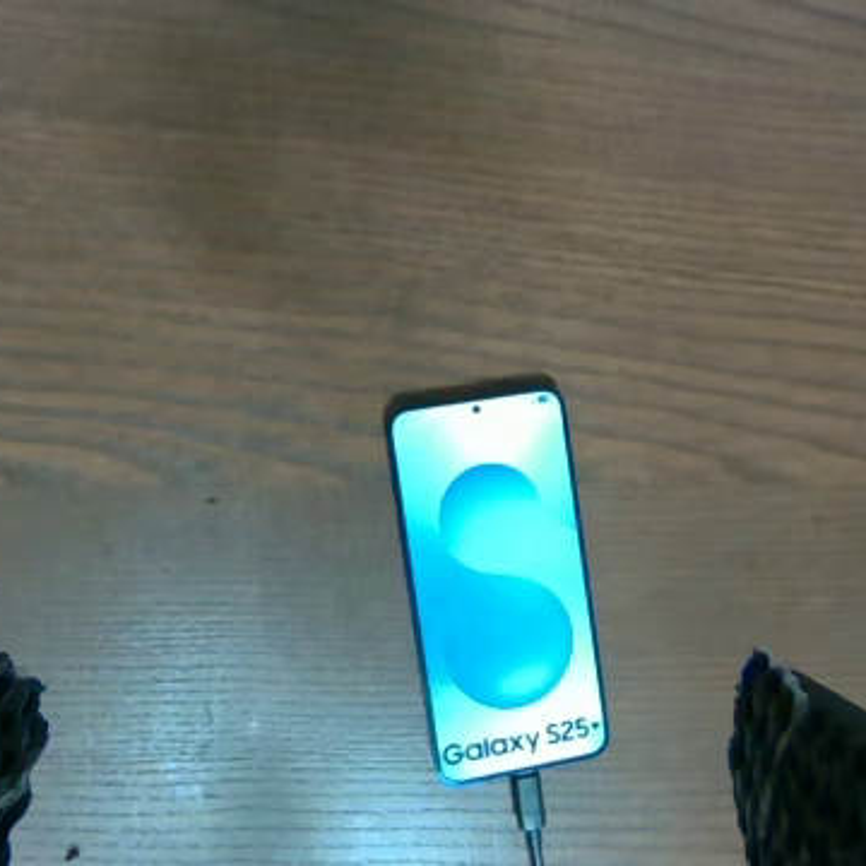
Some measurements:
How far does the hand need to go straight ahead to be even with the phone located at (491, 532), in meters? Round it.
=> 0.20 m
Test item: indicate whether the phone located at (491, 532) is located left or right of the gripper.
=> right
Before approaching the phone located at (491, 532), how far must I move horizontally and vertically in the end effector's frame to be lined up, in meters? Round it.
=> right 0.04 m, down 0.10 m
